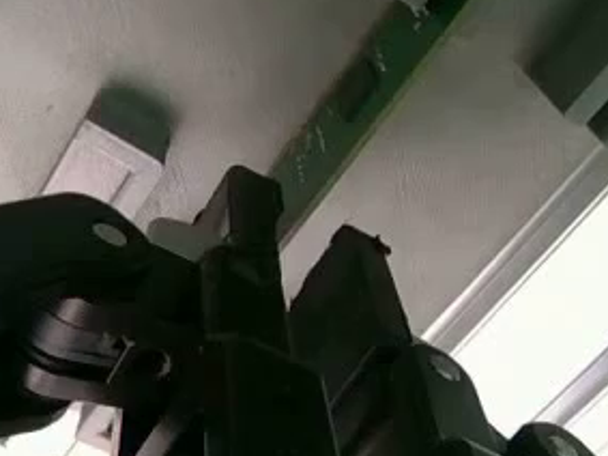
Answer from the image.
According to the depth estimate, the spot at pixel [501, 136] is 176 mm from the camera.
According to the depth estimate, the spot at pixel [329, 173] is 162 mm from the camera.
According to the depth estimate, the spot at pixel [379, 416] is 119 mm from the camera.
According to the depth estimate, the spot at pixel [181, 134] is 171 mm from the camera.
